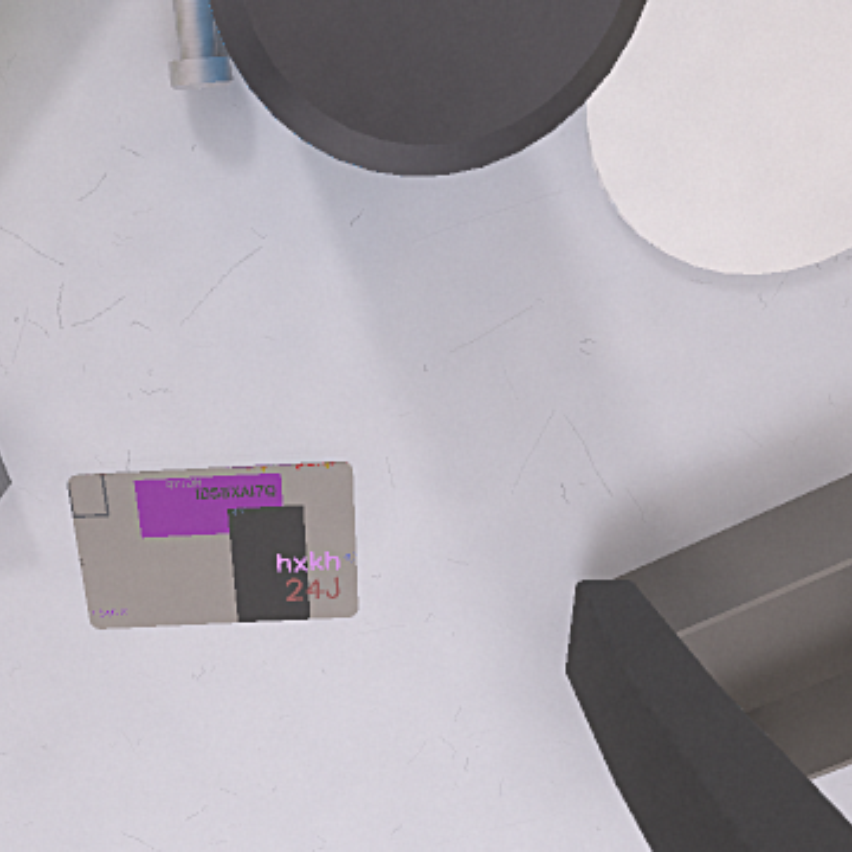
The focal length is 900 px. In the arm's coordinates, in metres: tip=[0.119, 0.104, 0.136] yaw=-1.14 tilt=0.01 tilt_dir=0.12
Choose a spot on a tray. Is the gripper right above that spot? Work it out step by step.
Tray: at (836, 633)
Where the gripper would land: (268, 330)
Error right in the image ~ 0.179 m
Error up in the image ~ -0.099 m
Image right, in the arm's axes = (cos(yaw), sin(yaw)) = (cos(-1.14), sin(-1.14)) = (0.418, -0.909)
Image up, in the arm's axes = (-sin(yaw), cos(yaw)) = (0.909, 0.418)
Move = error right * image right + error up * image up = 0.179 * (0.418, -0.909) + (-0.099) * (0.909, 0.418) = (-0.015, -0.204) m
New position = tip + move = (0.119, 0.104) + (-0.015, -0.204) = (0.104, -0.100) m
Distance to move = sqrt((-0.015)**2 + (-0.204)**2) = 0.205 m
Lined up (within 0.02 m)? 0.205 >= 0.02, so no
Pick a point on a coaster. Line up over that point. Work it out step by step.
Coaster: at (782, 121)
Where the gripper would land: (268, 330)
Error right in the image ~ 0.132 m
Error up in the image ~ 0.056 m
Image right, in the arm's axes = (cos(yaw), sin(yaw)) = (cos(-1.14), sin(-1.14)) = (0.418, -0.909)
Image up, in the arm's axes = (-sin(yaw), cos(yaw)) = (0.909, 0.418)
Move = error right * image right + error up * image up = 0.132 * (0.418, -0.909) + 0.056 * (0.909, 0.418) = (0.106, -0.097) m
New position = tip + move = (0.119, 0.104) + (0.106, -0.097) = (0.225, 0.007) m
Distance to move = sqrt(0.106**2 + (-0.097)**2) = 0.144 m
Lined up to begin with (within 0.02 m)? 0.144 >= 0.02, so no
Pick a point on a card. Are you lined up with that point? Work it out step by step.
Card: at (216, 545)
Where the gripper would land: (268, 330)
Error right in the image ~ -0.017 m
Error up in the image ~ -0.068 m
Image right, in the arm's axes = (cos(yaw), sin(yaw)) = (cos(-1.14), sin(-1.14)) = (0.418, -0.909)
Image up, in the arm's axes = (-sin(yaw), cos(yaw)) = (0.909, 0.418)
Move = error right * image right + error up * image up = -0.017 * (0.418, -0.909) + (-0.068) * (0.909, 0.418) = (-0.069, -0.013) m
New position = tip + move = (0.119, 0.104) + (-0.069, -0.013) = (0.050, 0.091) m
Distance to move = sqrt((-0.069)**2 + (-0.013)**2) = 0.070 m
Lined up (within 0.02 m)? 0.070 >= 0.02, so no
